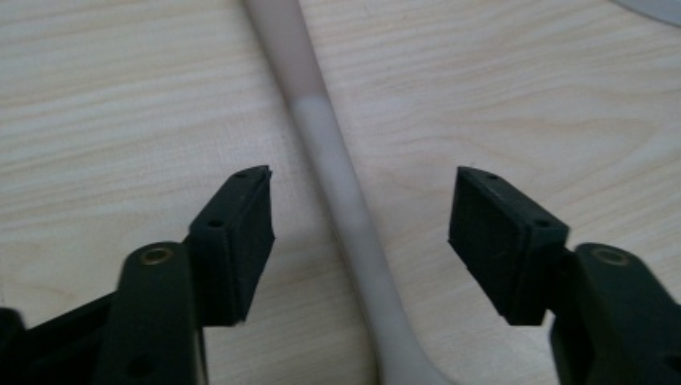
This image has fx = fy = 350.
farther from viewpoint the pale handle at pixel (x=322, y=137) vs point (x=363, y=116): point (x=363, y=116)
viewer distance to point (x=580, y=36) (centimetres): 15.8
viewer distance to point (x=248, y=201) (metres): 0.084
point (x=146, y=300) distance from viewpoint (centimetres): 6.0
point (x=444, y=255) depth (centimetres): 13.2
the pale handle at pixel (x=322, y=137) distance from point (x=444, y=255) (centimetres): 6.4
